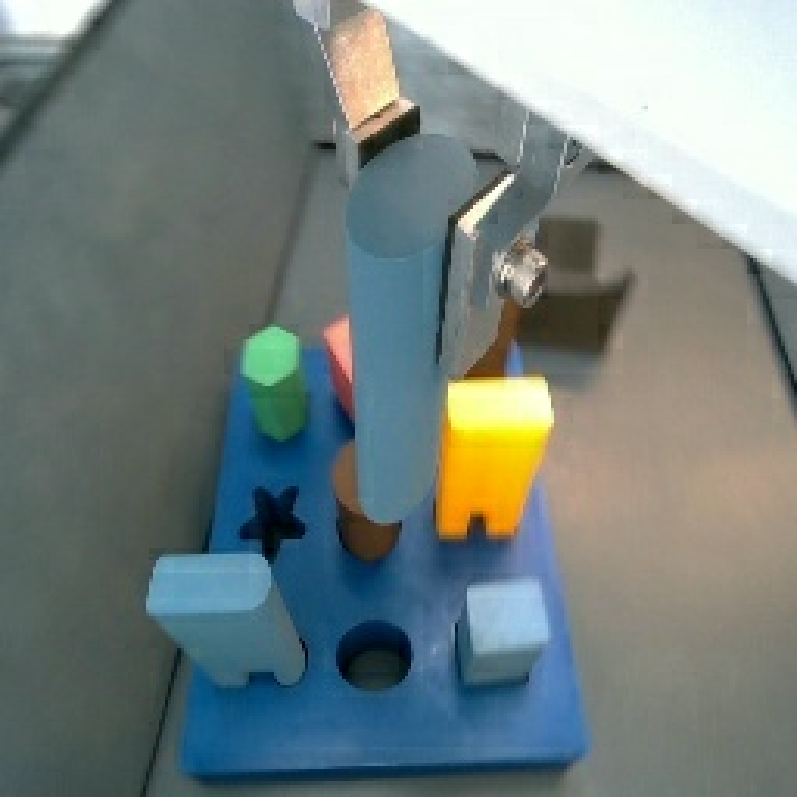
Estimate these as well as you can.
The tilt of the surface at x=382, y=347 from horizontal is 89 degrees.
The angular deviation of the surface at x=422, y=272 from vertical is 8 degrees.
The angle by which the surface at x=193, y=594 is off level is 4 degrees.
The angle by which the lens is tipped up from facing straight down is 37 degrees.
